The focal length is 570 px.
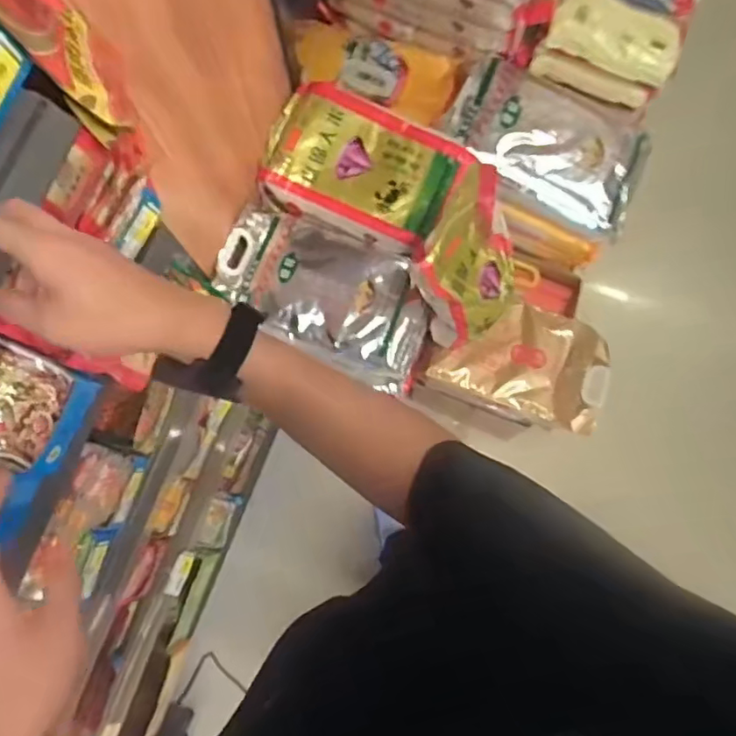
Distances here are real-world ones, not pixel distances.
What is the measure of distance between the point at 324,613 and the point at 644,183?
1218 mm

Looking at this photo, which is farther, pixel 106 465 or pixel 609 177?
pixel 609 177

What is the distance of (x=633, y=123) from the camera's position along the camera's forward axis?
1.26m

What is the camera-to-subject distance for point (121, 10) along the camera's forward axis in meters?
0.68

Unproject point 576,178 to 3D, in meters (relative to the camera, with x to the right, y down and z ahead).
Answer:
(0.464, -0.422, 1.269)

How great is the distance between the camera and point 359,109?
1173 mm

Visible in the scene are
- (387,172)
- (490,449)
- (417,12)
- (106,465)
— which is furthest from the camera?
(490,449)

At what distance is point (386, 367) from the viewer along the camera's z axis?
1.14m

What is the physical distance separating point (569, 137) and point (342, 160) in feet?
1.71

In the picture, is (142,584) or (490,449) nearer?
(142,584)

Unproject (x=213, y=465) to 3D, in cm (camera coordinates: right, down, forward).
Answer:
(-32.4, 20.6, 118.9)

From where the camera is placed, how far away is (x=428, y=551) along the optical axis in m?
0.44

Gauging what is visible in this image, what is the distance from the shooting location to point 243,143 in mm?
1095

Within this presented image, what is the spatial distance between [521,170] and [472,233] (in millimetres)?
288

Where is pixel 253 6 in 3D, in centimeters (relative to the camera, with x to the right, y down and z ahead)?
(-18.3, -57.8, 92.1)

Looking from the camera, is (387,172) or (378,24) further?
(378,24)

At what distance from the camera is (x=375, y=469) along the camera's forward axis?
1.391 ft

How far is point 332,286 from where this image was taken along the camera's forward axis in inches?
45.33

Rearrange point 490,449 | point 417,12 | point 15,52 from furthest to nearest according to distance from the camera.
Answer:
point 490,449 > point 417,12 > point 15,52

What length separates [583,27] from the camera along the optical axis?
122.8 centimetres

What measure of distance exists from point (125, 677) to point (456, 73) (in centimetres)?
148.8

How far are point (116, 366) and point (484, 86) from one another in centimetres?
106.7

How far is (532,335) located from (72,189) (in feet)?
3.23
